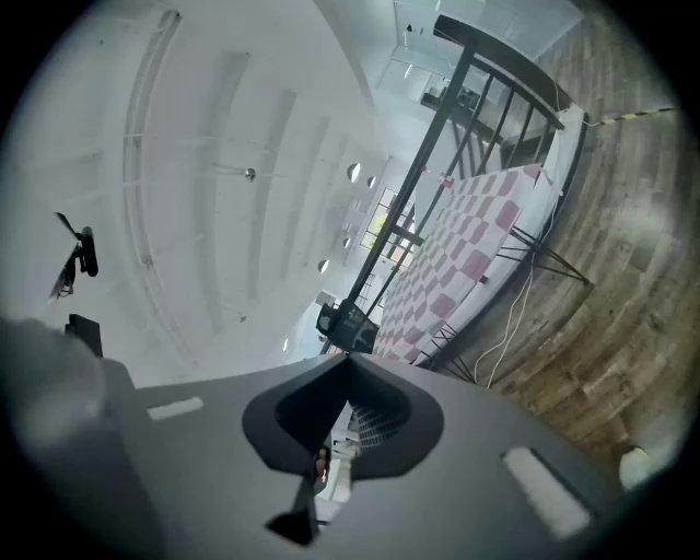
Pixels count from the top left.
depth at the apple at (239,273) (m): Not in frame.
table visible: True.
